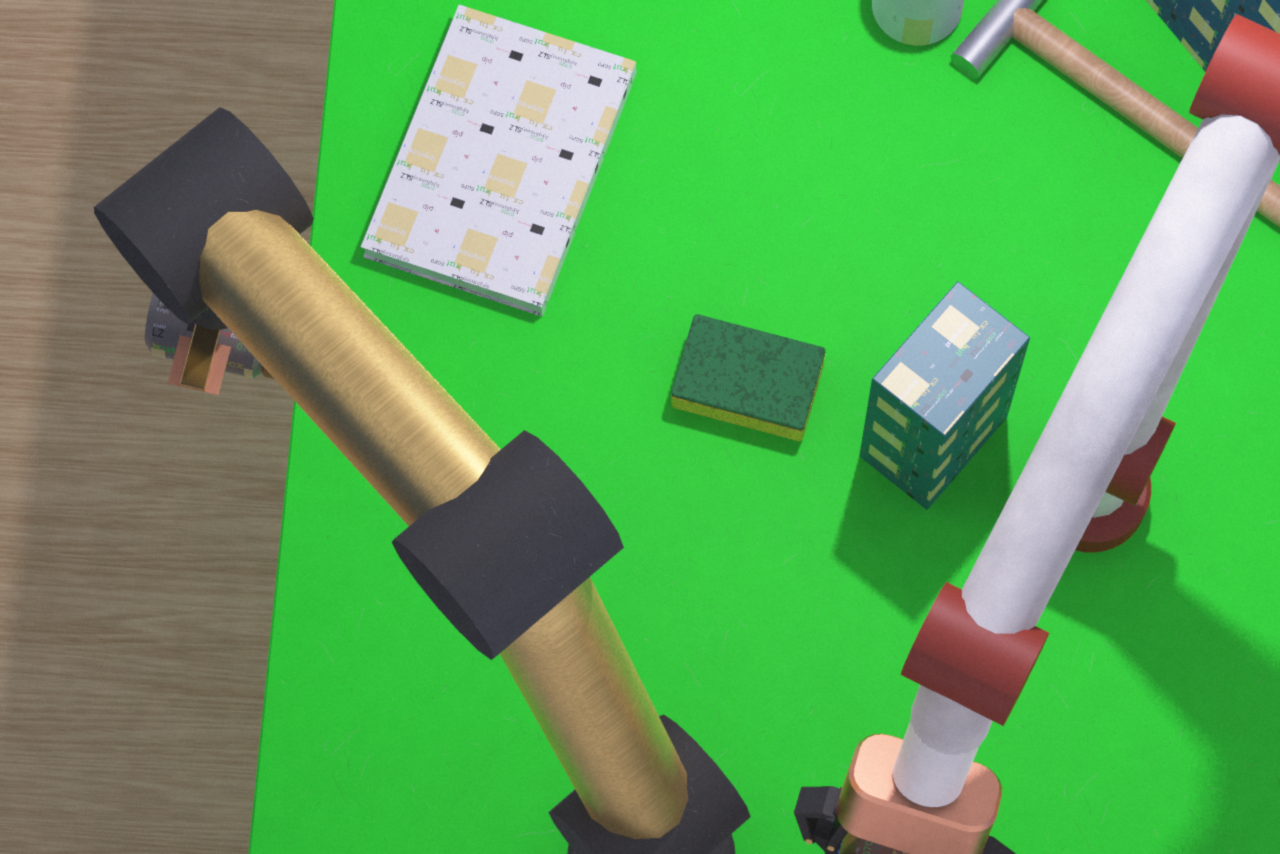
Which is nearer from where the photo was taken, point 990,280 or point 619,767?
point 619,767

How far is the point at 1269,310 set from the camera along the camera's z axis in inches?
99.95

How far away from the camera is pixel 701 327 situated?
2.506 metres

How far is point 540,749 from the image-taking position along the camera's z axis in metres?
2.443

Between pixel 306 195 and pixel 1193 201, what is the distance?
148.6 centimetres

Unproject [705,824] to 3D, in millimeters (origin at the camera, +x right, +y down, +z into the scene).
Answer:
(42, 255, 2208)

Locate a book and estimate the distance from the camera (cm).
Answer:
(499, 160), 255.9 cm

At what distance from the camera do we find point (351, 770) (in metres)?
2.440

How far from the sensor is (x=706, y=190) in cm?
257.3

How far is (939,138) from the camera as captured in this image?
2584 mm

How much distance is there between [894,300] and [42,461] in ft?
3.466

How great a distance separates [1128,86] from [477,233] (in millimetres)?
498

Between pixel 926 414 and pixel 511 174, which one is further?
pixel 511 174

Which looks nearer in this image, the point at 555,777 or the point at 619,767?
the point at 619,767

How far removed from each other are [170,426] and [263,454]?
0.094 meters

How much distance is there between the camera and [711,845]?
222.4 centimetres

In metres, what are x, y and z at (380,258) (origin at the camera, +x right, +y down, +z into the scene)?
(-0.193, -0.125, 2.555)

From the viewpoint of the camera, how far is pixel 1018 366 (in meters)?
2.392
